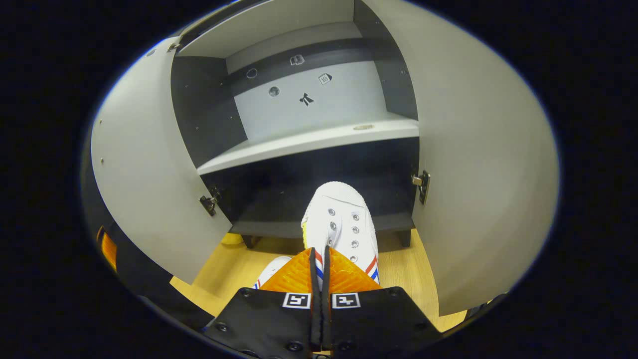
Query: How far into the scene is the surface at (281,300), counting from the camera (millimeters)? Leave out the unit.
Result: 57
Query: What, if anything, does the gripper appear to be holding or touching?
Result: The gripper appears to be holding a white shoe with red and blue trim.
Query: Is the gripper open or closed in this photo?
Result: The gripper's fingers are closed, or very nearly so.
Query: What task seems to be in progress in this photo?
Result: The task appears to be putting shoes away in an open cabinet.
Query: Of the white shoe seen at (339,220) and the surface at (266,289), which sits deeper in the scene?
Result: white shoe seen at (339,220)
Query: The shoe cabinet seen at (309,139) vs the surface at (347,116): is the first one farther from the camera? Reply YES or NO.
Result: NO
